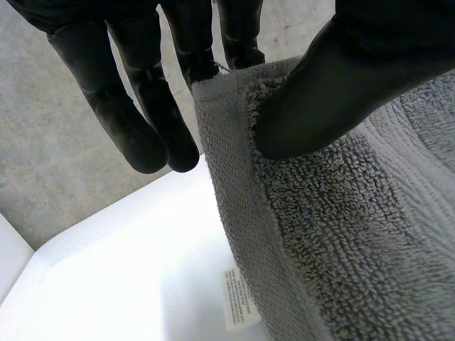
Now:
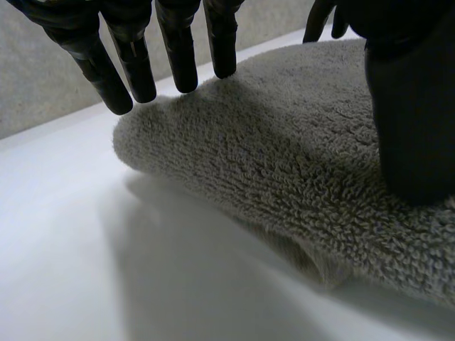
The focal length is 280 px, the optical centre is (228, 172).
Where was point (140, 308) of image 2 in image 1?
out of view
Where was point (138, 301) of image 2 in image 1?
out of view
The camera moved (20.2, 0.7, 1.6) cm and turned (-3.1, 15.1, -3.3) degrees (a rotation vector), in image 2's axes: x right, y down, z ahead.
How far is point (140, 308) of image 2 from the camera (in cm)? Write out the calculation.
Same point in image 1: out of view, so can't triangulate
Depth ≈ 17.9 cm
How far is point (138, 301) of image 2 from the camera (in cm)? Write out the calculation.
Same point in image 1: out of view, so can't triangulate
Depth ≈ 18.3 cm
